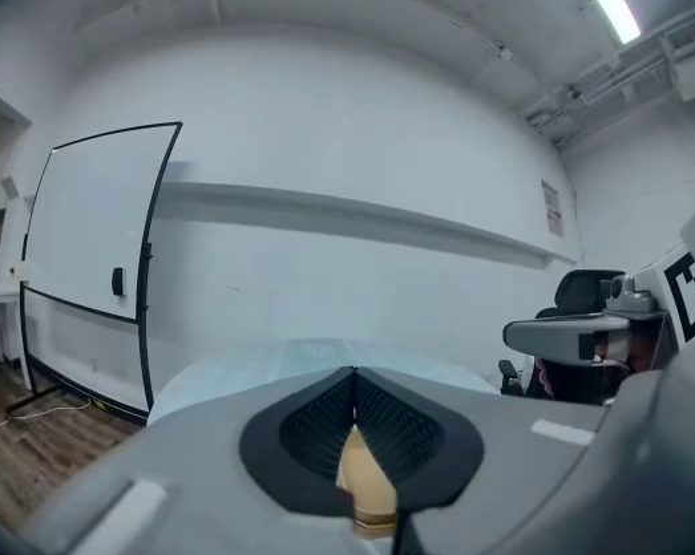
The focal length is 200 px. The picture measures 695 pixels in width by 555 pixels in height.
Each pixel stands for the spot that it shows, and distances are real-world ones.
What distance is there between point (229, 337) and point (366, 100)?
1650mm

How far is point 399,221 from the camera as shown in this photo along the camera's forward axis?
1.209m

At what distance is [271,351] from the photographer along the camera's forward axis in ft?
2.716

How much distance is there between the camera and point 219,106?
0.820 metres

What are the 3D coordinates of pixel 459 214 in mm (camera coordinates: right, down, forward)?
(708, -398, 1134)

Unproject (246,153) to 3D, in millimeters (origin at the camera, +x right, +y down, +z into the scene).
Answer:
(-520, -630, 860)

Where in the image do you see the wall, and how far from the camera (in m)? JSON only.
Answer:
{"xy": [328, 240], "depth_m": 1.110}

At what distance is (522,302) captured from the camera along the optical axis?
1.484 m

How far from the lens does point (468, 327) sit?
52.02 inches

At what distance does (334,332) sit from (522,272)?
176.8 cm

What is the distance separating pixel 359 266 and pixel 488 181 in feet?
3.905

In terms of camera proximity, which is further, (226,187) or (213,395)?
(226,187)

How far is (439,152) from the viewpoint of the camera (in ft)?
3.689

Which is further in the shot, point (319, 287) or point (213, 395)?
point (319, 287)

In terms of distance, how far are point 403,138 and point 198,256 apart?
138.8 cm

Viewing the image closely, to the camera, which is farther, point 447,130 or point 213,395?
point 447,130

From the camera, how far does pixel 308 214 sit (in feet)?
3.570

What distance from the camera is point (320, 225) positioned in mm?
1101
